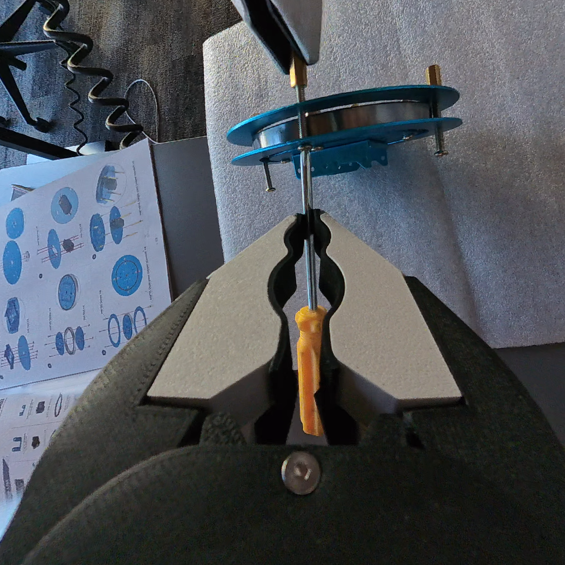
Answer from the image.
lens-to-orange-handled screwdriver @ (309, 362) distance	15 cm
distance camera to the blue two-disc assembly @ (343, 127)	11 cm
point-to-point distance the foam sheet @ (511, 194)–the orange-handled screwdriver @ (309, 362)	15 cm
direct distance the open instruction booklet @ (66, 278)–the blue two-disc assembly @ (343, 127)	36 cm
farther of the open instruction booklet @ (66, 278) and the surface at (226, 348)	The open instruction booklet @ (66, 278)
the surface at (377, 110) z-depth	11 cm
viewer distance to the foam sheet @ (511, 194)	18 cm
